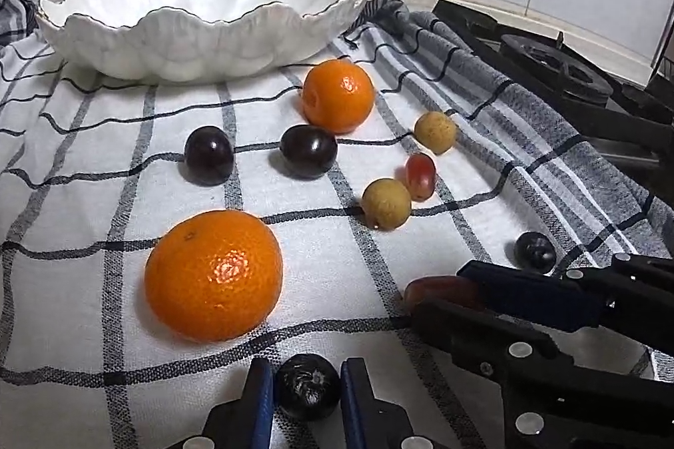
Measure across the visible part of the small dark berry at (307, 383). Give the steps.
Actual span ≈ 2.1 cm
Opposite edges: (307, 354), (307, 422)
Span in the image = 422 − 354 = 68 px
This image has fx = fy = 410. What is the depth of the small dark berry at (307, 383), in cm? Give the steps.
Depth = focal length × actual span / span in the image = 410 × 2.1 / 68 = 12.7 cm
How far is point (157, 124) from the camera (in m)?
0.233
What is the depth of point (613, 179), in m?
0.204
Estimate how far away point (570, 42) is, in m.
0.531
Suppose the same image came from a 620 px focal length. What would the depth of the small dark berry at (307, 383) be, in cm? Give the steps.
Depth = focal length × actual span / span in the image = 620 × 2.1 / 68 = 19.1 cm
